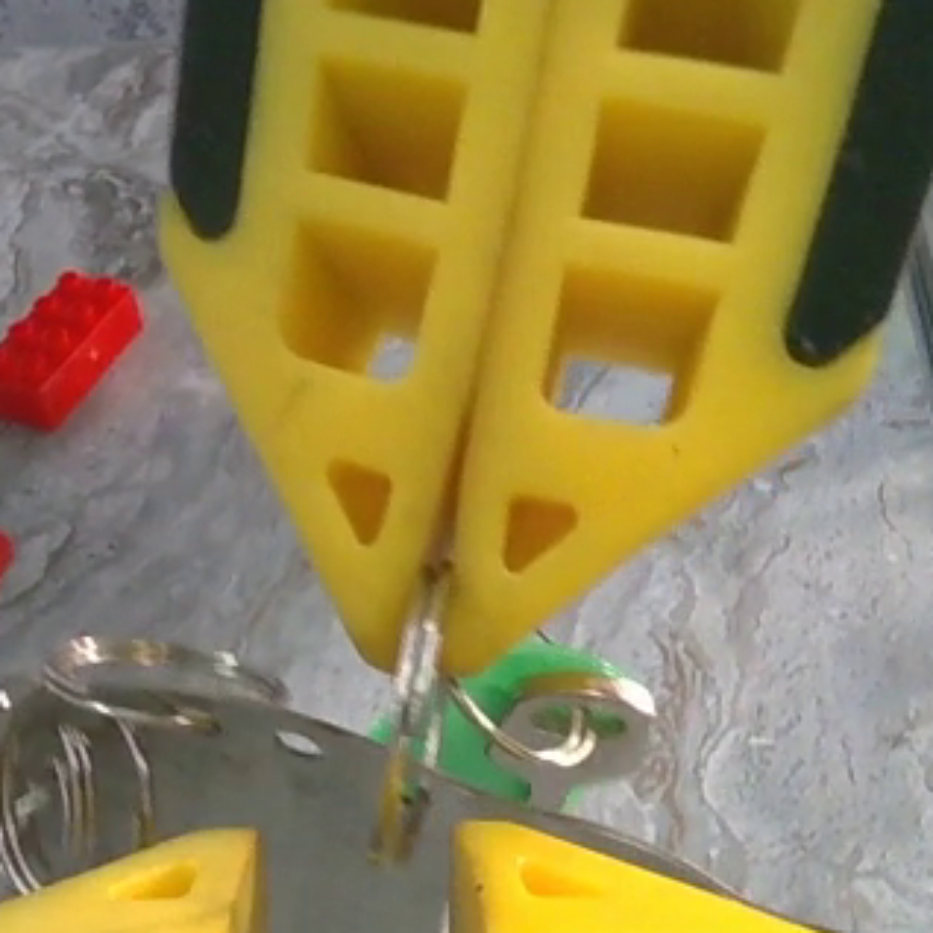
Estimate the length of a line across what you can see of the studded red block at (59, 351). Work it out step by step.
Actual size ≈ 3.6 cm
Edges: (26, 318), (95, 387)
Size in pixels = √((95 − 26)² + (387 − 318)²) = 98 px
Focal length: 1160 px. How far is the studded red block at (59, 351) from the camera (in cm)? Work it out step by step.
Distance = focal length × actual size / size in pixels = 1160 × 3.6 / 98 = 42.6 cm
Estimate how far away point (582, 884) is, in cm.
7.8
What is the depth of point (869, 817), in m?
0.274
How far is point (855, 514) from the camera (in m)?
0.342
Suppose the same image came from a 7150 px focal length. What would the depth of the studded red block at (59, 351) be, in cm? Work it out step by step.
Distance = focal length × actual size / size in pixels = 7150 × 3.6 / 98 = 262.7 cm
